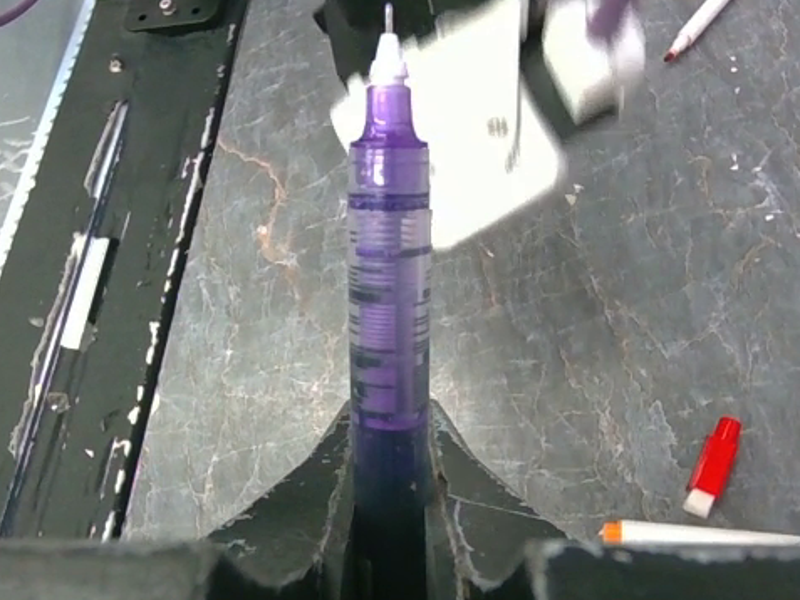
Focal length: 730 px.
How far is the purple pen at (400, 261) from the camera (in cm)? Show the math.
Actual size ≈ 1.0 cm
Edge pixels: (349, 261), (430, 261)
Apparent size = 430 - 349 = 81 px
Depth = focal length * actual size / apparent size = 730 * 1.0 / 81 = 9.0 cm
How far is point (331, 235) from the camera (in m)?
0.387
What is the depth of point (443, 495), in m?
0.094
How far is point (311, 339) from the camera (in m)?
0.365
